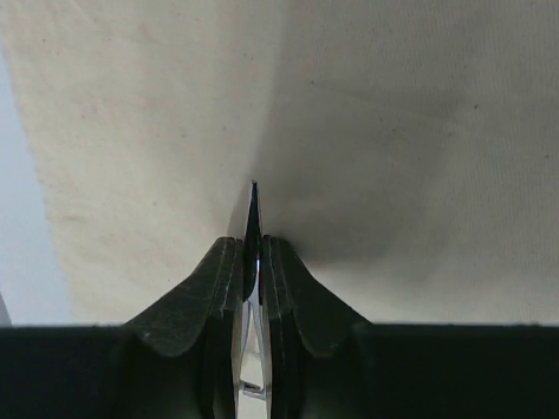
- How far into the scene is pixel 193,34, counting from the camera?
- 11.3cm
- Which is at less depth: pixel 150,167 or pixel 548,242?
- pixel 548,242
- Camera-to-pixel 63,162 range?
- 16.4cm
- Calculate the distance from pixel 199,214 to pixel 377,198.
- 5.9cm
- How much distance separates the camera from pixel 199,214?
- 15.0cm
